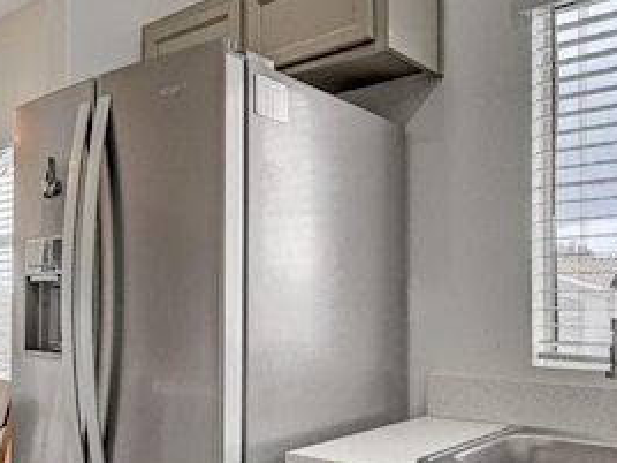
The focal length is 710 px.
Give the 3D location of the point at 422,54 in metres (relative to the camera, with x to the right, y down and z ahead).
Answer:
(0.30, -0.48, 2.13)

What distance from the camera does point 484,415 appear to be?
6.58 feet

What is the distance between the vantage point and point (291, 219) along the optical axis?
1674 mm

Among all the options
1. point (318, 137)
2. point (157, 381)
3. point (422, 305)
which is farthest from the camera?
point (422, 305)

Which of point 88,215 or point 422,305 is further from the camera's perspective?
point 422,305

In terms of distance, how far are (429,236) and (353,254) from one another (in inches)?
14.5

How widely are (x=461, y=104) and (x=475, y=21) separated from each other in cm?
23

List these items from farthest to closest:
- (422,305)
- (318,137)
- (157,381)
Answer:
(422,305) → (318,137) → (157,381)

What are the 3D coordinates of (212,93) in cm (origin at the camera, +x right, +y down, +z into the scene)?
(-21, -28, 153)

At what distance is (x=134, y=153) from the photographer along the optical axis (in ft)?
5.39

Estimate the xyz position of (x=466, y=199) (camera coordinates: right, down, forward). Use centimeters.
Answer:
(43, -8, 215)

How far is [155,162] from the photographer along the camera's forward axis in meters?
1.60

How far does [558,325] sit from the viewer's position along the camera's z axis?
201cm

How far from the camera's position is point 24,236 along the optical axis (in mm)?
1854

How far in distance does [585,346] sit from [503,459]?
42 centimetres

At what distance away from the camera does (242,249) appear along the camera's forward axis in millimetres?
1525

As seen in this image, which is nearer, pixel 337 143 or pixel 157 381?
pixel 157 381

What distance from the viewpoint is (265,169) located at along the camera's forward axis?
5.26 ft

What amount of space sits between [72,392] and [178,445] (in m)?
0.32

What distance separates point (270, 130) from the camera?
163 centimetres

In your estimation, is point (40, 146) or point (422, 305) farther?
point (422, 305)

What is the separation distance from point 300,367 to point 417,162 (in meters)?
0.84

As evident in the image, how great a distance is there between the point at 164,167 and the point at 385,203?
0.74m
